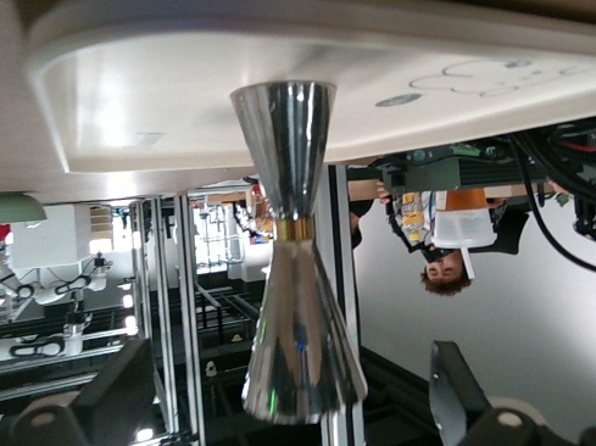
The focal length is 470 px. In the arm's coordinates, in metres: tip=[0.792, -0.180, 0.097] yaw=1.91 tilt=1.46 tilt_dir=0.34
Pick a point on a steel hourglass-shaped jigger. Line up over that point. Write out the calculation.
Steel hourglass-shaped jigger: at (293, 246)
Going straight down, the gripper lands at: (290, 353)
Offset right in the image ≈ 0.004 m
Offset up in the image ≈ -0.010 m, after correcting for the viewing angle (in raw pixels, the point is above the landing spot)
Image right, in the arm's axes = (cos(yaw), sin(yaw)) = (cos(1.91), sin(1.91)) = (-0.333, 0.943)
Image up, in the arm's axes = (-sin(yaw), cos(yaw)) = (-0.943, -0.333)
Move = offset right · image right + offset up · image up = 0.004 · (-0.333, 0.943) + (-0.010) · (-0.943, -0.333) = (0.008, 0.007) m
New position = tip + move = (0.792, -0.180) + (0.008, 0.007) = (0.800, -0.173) m
Distance to move = √(0.008² + 0.007²) = 0.011 m
Lined up already (within 0.02 m)? 0.011 < 0.02, so yes
